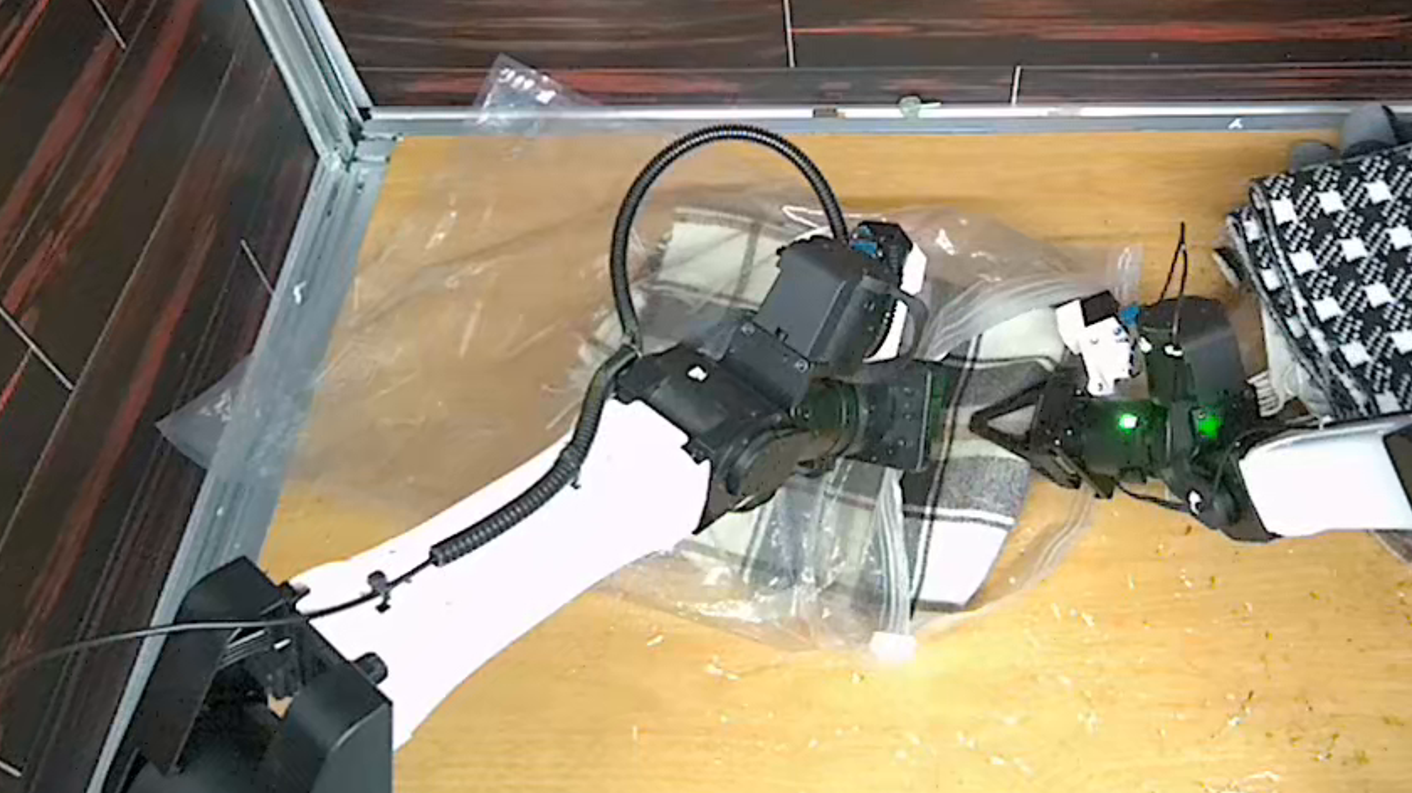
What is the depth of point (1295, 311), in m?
0.933
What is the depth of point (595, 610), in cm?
91.4
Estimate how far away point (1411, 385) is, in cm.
88.2
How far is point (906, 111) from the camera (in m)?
1.262
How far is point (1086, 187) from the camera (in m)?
1.184
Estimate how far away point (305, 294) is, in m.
1.147
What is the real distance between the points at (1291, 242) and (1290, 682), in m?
0.322
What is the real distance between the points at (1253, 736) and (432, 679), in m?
0.612
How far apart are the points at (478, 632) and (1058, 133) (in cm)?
88.1
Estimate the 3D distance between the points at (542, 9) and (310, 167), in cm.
30.6
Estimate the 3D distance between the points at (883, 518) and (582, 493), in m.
0.314
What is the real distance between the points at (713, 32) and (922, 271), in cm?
49.0
